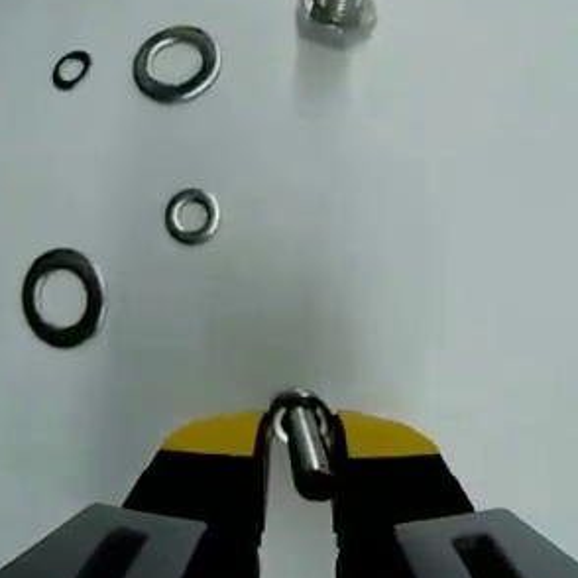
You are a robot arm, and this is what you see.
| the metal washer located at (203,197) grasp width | 2cm |
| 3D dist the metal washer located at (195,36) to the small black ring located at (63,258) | 10cm |
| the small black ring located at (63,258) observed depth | 13cm |
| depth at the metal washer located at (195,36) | 15cm |
